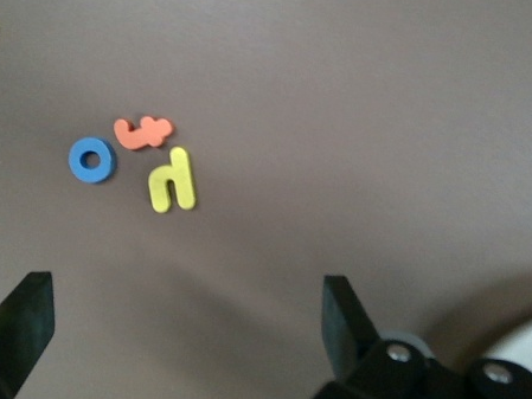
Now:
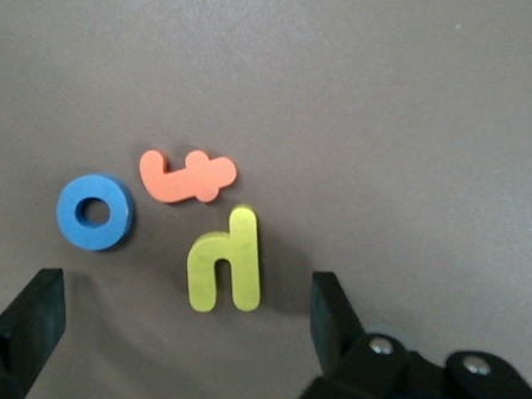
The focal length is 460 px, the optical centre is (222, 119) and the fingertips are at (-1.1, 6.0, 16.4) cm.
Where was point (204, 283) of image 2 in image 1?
[160, 195]
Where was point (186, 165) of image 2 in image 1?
[141, 125]
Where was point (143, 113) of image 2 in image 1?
[114, 97]
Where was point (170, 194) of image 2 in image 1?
[133, 144]
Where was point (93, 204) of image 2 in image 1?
[89, 155]
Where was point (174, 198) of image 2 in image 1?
[136, 146]
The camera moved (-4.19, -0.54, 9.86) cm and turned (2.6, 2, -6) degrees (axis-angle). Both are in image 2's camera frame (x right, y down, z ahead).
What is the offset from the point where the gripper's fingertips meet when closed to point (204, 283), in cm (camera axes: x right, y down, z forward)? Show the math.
Match in image 1: (160, 195)
Lens distortion: small
Without the rotation = (160, 195) rotated by (-2.6, -2, 6) degrees = (134, 209)
Shift in y = 209 - 283 = -74 px
Pixels from centre = 209 - 119 = 90 px
Depth = (focal length * move down - pixels from centre * move ahead) / shift = (460 * (-0.54) - 90 * 9.86) / (-74) = (-248.4 - 887.4) / (-74) = -1135.8 / (-74) = 15.3 cm
Right of the camera = (x - centre x) * depth / focal length = (204 - 222) * 15.3 / 460 = -0.6 cm
Down from the camera = (y - centre y) * depth / focal length = (283 - 119) * 15.3 / 460 = 5.5 cm
Offset = (right, down, depth) - fingertips = (-0.6, 5.5, 15.3) - (-1.1, 6.0, 16.4) = (0.5, -0.5, -1.1) cm
Between the fingers? yes
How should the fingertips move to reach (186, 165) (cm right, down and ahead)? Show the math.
Match in image 1: (141, 125)
Lens distortion: small
Without the rotation = (141, 125) rotated by (-2.6, -2, 6) degrees = (123, 137)
Shift in x = 123 - 186 = -63 px
Pixels from centre = 123 - 222 = -99 px
Depth = (focal length * move right - pixels from centre * move ahead) / shift = (460 * (-4.19) - (-99) * 9.86) / (-63) = (-1927.4 - (-976.14)) / (-63) = -951.26 / (-63) = 15.1 cm
Right of the camera = (x - centre x) * depth / focal length = (186 - 222) * 15.1 / 460 = -1.2 cm
Down from the camera = (y - centre y) * depth / focal length = (165 - 119) * 15.1 / 460 = 1.5 cm
Offset = (right, down, depth) - fingertips = (-1.2, 1.5, 15.1) - (-1.1, 6.0, 16.4) = (-0.1, -4.5, -1.3) cm
Between the fingers? no
